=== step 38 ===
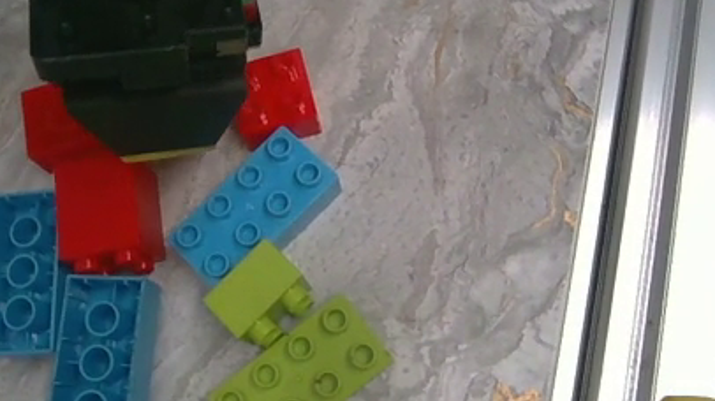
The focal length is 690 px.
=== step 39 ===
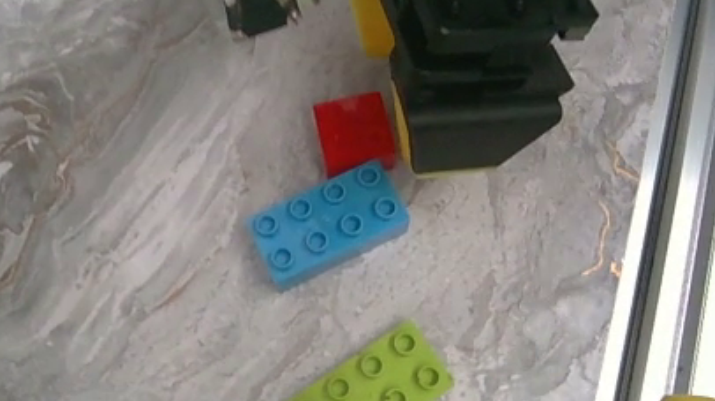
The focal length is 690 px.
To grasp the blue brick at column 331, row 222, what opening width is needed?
About 3.4cm.

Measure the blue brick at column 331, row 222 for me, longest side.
About 6.5cm.

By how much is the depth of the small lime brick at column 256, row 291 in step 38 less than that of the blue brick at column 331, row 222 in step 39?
5.4cm.

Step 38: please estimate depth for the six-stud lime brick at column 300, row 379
About 24.9cm.

